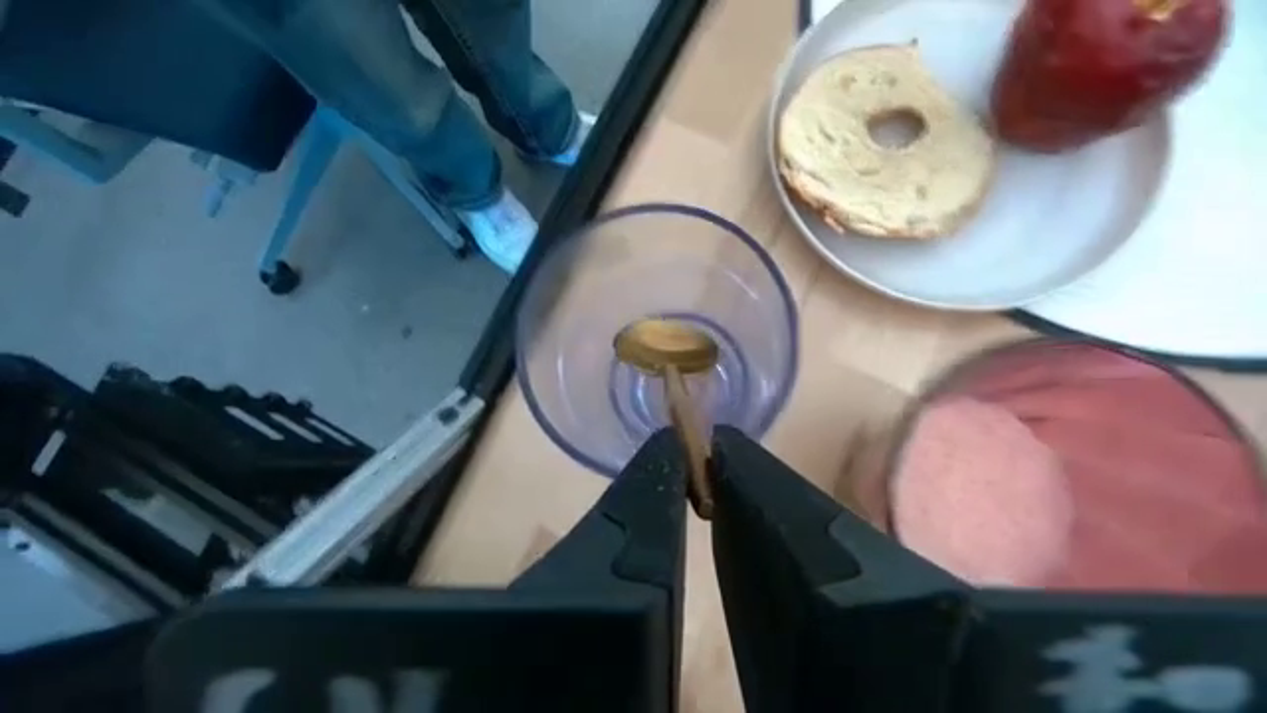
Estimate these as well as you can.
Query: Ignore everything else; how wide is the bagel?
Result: Width-wise, the bagel comes in at 4.1 inches.
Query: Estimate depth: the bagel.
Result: From the lens, the bagel is about 12.1 inches away.
